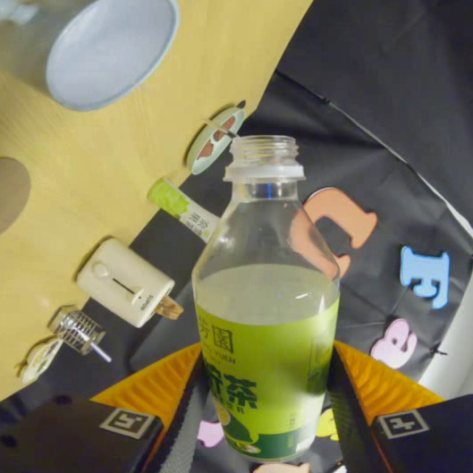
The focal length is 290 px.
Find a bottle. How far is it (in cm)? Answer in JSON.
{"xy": [266, 274], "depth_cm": 10.3}
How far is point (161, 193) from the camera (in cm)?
57.6
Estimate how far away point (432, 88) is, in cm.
77.4
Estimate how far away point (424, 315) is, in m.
1.08
